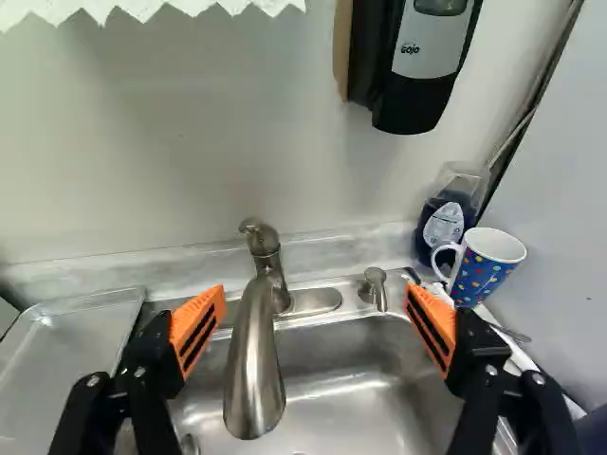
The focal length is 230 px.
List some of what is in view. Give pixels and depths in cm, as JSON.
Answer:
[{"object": "soap pump", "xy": [377, 285], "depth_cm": 41.1}, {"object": "bottle", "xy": [446, 223], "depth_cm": 41.7}, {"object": "spoon", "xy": [512, 332], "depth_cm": 37.8}, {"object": "blue mug", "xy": [486, 266], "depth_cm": 35.9}]

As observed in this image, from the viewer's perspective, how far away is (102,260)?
42.8 cm

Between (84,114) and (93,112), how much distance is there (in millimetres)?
12

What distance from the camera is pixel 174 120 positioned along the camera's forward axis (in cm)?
31.4

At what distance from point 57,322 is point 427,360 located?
703mm

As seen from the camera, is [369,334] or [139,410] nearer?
[139,410]

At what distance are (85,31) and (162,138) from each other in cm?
13.1

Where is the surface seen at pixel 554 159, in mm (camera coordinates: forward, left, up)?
(312, -346, 111)

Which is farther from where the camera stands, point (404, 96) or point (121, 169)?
point (121, 169)

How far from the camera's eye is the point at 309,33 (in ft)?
0.921

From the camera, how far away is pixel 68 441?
76 mm

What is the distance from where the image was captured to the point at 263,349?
0.200 meters

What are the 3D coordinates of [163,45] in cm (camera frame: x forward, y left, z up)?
(26.3, 17.8, 23.0)

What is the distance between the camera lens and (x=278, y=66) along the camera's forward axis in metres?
0.298

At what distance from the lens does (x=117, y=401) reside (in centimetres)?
10.0

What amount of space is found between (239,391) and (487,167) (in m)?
0.520

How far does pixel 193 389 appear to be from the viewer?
17.85 inches

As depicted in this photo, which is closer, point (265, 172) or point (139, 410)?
point (139, 410)
